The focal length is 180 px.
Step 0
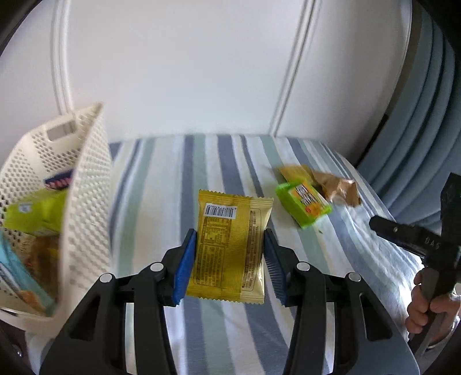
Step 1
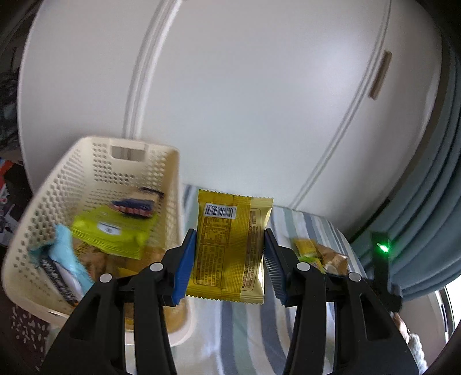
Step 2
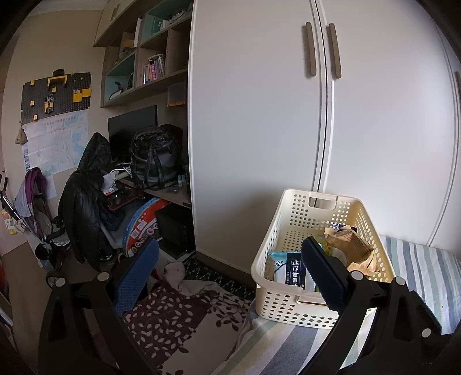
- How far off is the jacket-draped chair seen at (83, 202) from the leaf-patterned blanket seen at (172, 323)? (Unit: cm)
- That's roughly 73.6 cm.
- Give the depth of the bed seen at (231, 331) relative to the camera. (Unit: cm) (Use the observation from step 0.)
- It's roughly 13.4 cm from the lens.
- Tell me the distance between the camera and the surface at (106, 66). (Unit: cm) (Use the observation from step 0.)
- Its depth is about 18.4 cm.
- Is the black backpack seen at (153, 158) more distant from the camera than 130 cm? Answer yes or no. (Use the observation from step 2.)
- no
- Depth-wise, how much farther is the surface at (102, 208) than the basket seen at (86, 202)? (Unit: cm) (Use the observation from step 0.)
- Approximately 4.9 cm.
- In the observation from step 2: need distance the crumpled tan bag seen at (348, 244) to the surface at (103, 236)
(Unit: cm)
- Best guess: 112.0 cm.
